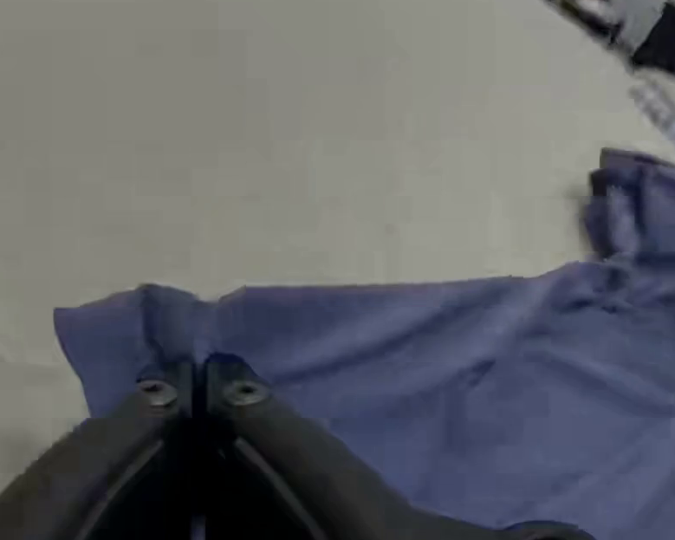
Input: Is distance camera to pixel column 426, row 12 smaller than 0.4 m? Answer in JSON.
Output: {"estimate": false}
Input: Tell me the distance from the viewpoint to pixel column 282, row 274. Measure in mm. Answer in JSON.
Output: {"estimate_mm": 284}
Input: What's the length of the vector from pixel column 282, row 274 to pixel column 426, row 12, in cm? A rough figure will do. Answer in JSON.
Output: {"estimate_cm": 57}
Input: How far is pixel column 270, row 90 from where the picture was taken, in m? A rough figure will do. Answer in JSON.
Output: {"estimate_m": 0.39}
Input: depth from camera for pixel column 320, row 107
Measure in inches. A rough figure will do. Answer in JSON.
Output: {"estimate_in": 16}
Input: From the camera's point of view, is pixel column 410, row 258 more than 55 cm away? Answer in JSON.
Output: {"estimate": false}
